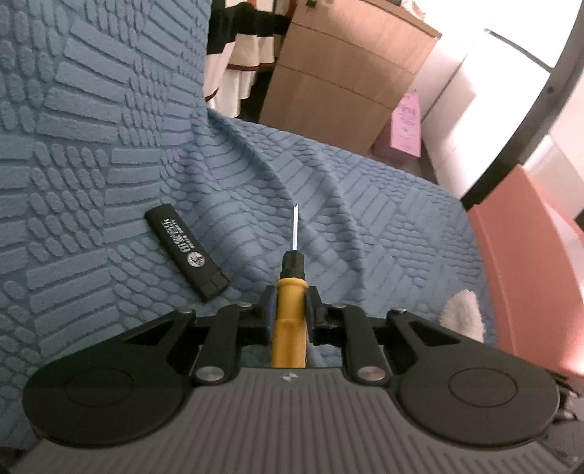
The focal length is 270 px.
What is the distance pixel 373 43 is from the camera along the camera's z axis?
632mm

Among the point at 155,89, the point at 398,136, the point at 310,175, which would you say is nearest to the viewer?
the point at 155,89

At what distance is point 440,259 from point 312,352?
180 mm

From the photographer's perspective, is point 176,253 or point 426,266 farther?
point 426,266

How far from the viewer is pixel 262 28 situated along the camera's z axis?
21.28 inches

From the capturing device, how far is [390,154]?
1.05m

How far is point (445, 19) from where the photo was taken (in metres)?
0.78

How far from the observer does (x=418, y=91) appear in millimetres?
1107

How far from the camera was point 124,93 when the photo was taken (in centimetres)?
13.5

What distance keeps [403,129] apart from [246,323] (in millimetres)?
1143

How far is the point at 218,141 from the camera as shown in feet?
0.85

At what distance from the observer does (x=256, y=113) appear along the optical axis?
3.047 feet

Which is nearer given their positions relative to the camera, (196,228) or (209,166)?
(196,228)

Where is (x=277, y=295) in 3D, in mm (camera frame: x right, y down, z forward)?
(-7, 35, 136)

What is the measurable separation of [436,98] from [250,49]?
1.07 m

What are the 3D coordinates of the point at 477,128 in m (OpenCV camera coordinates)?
(0.712, -0.379, 0.817)

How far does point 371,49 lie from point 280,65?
281mm

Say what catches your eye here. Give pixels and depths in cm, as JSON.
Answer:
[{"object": "wooden cabinet", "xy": [339, 84], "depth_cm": 76.1}, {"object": "yellow-handled screwdriver", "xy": [289, 313], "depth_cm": 12.6}, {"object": "black lighter", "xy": [186, 252], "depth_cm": 17.9}, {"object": "blue textured sofa cover", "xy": [383, 226], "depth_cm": 26.5}]
